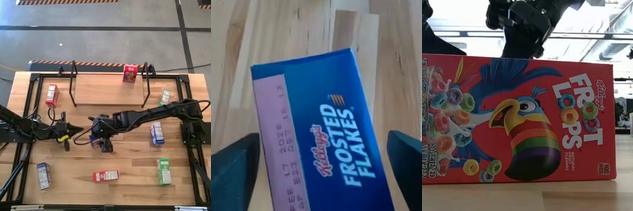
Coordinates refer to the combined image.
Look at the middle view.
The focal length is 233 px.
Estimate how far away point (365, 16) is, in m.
0.23
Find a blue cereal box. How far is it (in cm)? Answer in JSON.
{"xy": [321, 153], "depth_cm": 8.7}
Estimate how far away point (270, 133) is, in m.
0.09
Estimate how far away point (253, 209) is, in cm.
19.3
